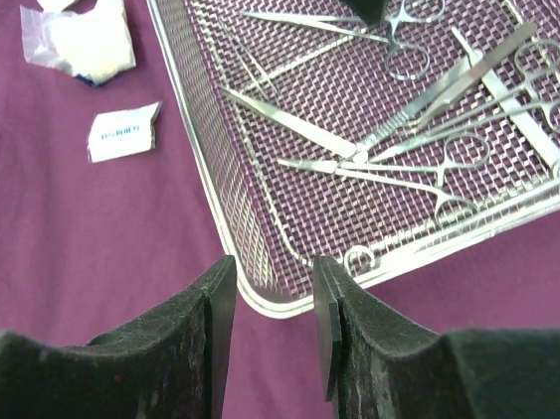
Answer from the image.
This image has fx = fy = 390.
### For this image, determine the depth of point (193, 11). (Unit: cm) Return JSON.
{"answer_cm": 34.5}

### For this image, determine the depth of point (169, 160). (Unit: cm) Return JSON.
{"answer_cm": 32.1}

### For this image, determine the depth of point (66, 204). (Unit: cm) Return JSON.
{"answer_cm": 34.4}

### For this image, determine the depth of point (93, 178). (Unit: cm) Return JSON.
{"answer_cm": 34.0}

